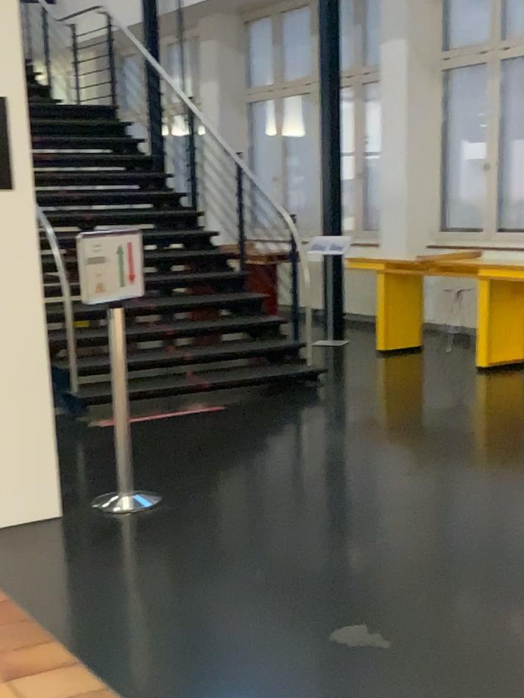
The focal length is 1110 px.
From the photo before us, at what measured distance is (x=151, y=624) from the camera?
13.3ft

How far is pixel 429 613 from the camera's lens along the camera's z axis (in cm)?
403

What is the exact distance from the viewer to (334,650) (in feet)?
12.2

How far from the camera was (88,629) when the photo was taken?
4.03 m
